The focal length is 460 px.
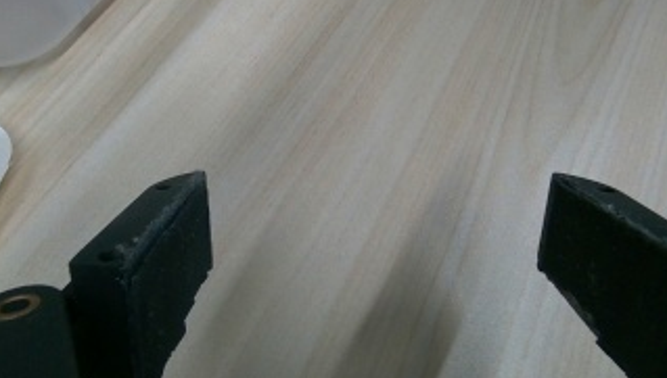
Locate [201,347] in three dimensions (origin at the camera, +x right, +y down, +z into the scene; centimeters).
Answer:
(-3.3, 4.0, 11.5)

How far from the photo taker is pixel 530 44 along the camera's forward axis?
164 mm

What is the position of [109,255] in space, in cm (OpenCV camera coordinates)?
(-3.2, 1.0, 6.6)

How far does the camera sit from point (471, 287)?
0.420ft

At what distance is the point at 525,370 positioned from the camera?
121mm

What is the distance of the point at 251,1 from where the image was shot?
15.7 cm

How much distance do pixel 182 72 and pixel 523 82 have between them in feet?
0.379

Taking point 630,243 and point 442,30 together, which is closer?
point 630,243

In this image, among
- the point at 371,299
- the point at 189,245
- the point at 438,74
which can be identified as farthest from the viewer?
the point at 438,74

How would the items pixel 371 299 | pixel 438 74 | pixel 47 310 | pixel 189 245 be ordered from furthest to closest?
pixel 438 74 > pixel 371 299 > pixel 189 245 > pixel 47 310

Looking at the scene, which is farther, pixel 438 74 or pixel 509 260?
pixel 438 74

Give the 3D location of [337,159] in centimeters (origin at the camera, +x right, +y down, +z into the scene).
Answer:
(0.1, -0.9, 13.8)

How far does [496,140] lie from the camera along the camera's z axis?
14.7 cm

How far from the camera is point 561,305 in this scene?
129 mm

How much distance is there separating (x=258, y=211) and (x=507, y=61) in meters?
0.103

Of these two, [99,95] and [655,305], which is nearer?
[655,305]

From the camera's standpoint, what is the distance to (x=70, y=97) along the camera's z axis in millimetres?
136

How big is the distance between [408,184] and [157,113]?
0.259ft

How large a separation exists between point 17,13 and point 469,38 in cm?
13.9

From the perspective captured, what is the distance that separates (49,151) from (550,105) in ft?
0.522

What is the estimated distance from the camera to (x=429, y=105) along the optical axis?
14.9cm

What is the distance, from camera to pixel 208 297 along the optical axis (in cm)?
11.9

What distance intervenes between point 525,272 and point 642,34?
4.51 inches
